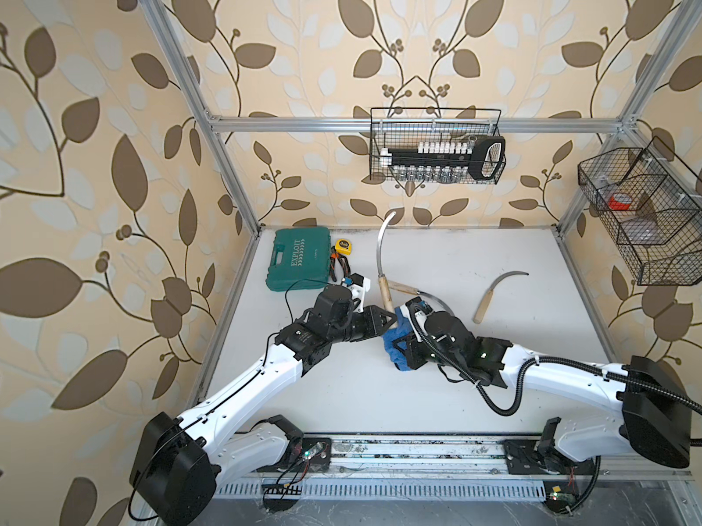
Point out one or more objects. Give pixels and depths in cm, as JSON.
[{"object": "yellow tape measure", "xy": [343, 246], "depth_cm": 115.1}, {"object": "red item in basket", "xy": [613, 204], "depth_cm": 82.5}]
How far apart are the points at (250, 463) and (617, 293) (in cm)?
105.9
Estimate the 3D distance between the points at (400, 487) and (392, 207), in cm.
84.2
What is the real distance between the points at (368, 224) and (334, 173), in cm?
25.4
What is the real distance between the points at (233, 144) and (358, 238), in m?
0.509
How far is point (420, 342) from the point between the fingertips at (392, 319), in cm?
10.2
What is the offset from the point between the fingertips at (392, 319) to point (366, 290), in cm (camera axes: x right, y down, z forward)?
-6.0, -7.3, -3.8
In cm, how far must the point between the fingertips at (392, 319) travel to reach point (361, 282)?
12.1
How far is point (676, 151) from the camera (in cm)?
78.1
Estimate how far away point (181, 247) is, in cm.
86.5
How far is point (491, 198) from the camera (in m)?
1.163
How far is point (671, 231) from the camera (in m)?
0.740
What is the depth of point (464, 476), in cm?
73.1
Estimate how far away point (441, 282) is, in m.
1.065
